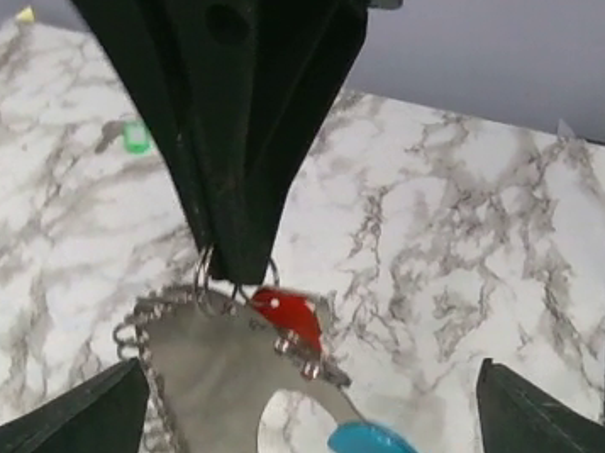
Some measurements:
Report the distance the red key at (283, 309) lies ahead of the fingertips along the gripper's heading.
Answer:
approx. 3.9 centimetres
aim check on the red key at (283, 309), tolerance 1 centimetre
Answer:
no
